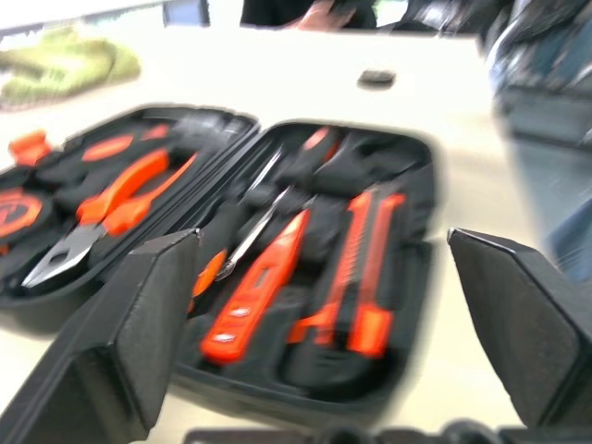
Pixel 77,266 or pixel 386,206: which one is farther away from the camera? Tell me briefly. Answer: Pixel 386,206 is further away.
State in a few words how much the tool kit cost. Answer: Can't tell from the photo.
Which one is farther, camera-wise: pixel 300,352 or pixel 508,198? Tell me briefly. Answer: Pixel 508,198.
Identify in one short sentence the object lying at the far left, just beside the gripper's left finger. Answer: It is a pair of pliers with orange handles.
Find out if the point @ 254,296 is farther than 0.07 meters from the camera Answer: yes
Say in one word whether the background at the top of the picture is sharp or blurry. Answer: Blurry
